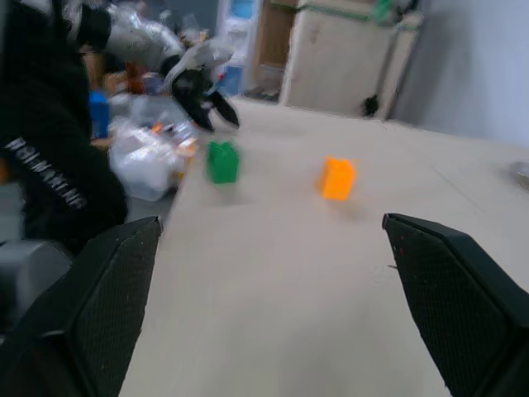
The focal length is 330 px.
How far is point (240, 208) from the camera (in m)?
0.339
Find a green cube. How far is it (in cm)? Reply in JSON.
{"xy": [221, 162], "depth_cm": 36.3}
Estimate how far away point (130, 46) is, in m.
0.447
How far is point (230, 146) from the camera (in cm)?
37.1
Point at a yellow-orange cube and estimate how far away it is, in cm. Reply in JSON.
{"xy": [337, 178], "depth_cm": 37.3}
